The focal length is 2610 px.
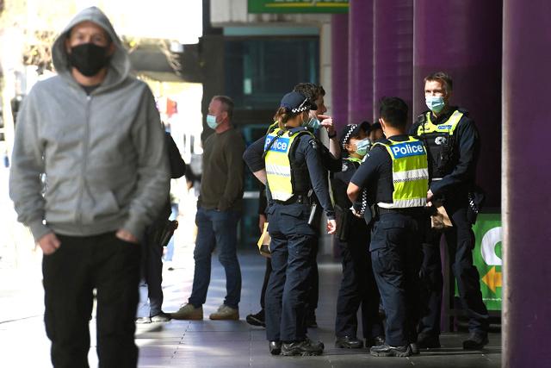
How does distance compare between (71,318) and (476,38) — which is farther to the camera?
(476,38)

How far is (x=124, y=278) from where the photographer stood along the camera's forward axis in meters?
11.8

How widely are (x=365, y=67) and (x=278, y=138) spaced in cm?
1671

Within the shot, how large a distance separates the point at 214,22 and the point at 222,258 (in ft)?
64.6

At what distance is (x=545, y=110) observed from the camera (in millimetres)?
13937

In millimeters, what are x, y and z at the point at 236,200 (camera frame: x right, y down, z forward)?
(-356, 149, 23703)

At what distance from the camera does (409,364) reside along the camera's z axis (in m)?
17.6

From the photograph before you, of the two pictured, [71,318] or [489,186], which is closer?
[71,318]

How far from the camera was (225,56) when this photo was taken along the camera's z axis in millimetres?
44687

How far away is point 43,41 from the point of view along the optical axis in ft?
169

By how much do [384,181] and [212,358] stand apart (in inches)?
73.9

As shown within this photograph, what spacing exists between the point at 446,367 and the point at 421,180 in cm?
133

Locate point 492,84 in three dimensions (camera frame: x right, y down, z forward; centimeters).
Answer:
(180, -82, 2161)

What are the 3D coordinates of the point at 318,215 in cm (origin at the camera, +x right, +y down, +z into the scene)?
(31, 23, 1848)

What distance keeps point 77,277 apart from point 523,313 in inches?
134

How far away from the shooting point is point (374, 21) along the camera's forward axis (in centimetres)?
2952

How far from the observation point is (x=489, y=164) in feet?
71.1

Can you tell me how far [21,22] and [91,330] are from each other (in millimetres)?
26388

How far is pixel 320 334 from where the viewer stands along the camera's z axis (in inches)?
838

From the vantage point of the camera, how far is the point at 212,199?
23.7 meters

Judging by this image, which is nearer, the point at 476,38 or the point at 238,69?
the point at 476,38

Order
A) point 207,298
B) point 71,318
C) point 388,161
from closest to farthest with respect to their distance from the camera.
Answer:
point 71,318
point 388,161
point 207,298

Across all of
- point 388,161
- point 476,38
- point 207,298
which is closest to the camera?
point 388,161
